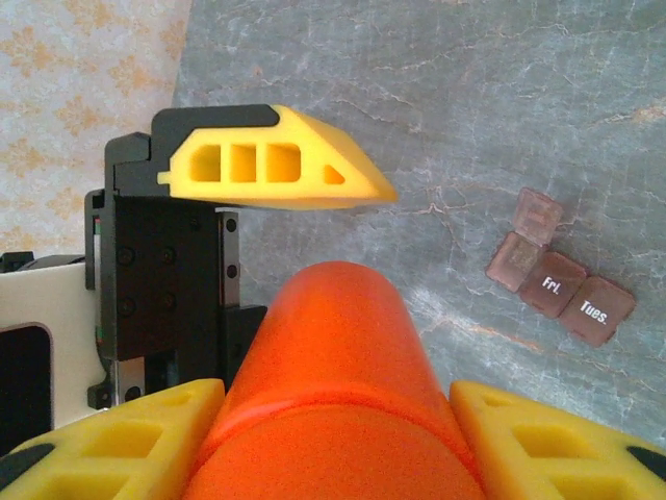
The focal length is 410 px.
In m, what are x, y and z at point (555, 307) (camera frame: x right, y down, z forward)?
(0.142, 0.040, 0.263)

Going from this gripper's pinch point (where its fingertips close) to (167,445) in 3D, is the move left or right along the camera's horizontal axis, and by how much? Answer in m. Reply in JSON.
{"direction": "left", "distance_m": 0.027}

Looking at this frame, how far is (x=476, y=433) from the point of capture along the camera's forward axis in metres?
0.073

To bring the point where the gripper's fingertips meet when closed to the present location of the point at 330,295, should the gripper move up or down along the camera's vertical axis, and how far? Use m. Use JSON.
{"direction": "up", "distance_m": 0.022}

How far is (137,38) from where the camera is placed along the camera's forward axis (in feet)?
1.916

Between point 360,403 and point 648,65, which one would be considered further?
point 648,65

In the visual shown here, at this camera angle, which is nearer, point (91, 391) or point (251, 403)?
point (251, 403)

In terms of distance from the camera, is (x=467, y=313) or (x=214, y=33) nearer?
(x=467, y=313)

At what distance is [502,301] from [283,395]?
27.6 centimetres

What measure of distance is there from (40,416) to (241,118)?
0.321 feet

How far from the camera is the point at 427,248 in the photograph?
0.345 meters

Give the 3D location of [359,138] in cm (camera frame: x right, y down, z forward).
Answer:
(2.1, -10.1, 38.0)

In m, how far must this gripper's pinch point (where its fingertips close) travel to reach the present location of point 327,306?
0.022

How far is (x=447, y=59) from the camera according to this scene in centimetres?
31.9

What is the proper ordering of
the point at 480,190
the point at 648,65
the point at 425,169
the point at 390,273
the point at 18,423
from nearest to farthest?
the point at 18,423 → the point at 648,65 → the point at 480,190 → the point at 425,169 → the point at 390,273

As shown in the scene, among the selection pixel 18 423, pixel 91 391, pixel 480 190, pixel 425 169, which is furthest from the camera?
pixel 425 169

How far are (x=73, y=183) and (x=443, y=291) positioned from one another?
59.5 cm

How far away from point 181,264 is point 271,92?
0.353 meters

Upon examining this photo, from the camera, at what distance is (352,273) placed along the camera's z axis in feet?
0.406

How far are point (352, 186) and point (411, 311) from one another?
0.889 feet

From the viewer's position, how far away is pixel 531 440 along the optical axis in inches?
2.69

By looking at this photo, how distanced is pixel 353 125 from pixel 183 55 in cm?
32.8

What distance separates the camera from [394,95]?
0.353 meters

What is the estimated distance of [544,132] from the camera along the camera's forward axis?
10.98 inches

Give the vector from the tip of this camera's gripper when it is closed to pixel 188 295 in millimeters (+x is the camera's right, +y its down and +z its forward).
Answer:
(-56, -17, 58)

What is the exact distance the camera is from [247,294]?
51.3 centimetres

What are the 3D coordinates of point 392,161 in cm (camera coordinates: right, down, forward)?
(4.9, -7.5, 36.0)
